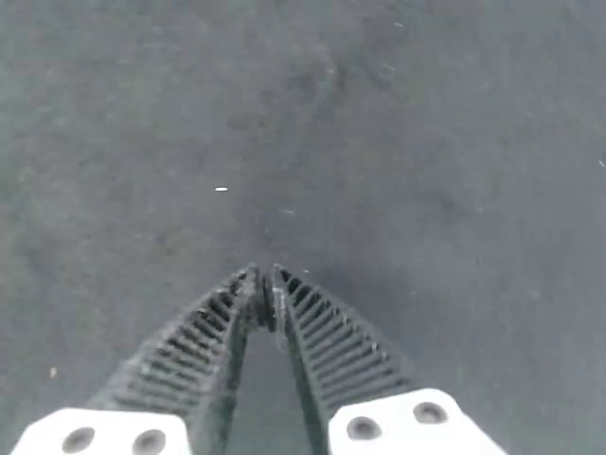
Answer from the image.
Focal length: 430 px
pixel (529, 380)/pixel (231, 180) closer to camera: pixel (231, 180)
